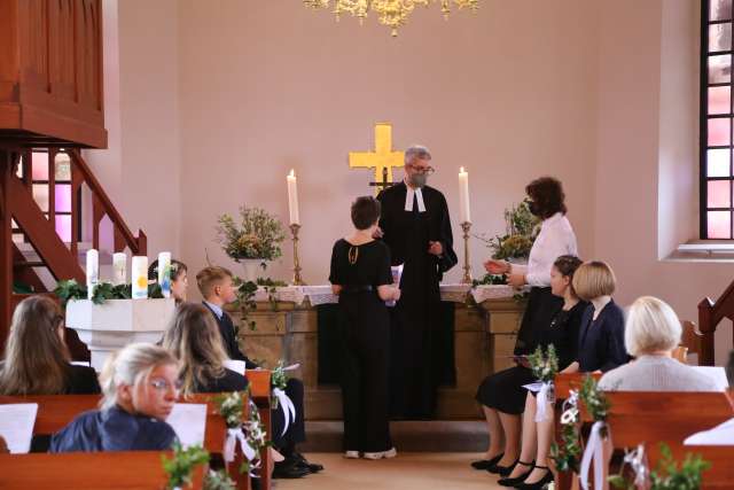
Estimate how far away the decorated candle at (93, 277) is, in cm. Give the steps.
Edge pixels: (91, 248), (91, 300)
Actual size ≈ 30.2 cm
Size in pixels = 300 − 248 = 52 px
Focal length ≈ 1190 px
Distance = focal length × actual size ÷ size in pixels = 1190 × 30.2 ÷ 52 = 691.1 cm
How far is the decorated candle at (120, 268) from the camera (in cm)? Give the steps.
Edge pixels: (119, 252), (119, 284)
Actual size ≈ 20.3 cm
Size in pixels = 284 − 252 = 32 px
Distance = focal length × actual size ÷ size in pixels = 1190 × 20.3 ÷ 32 = 754.9 cm
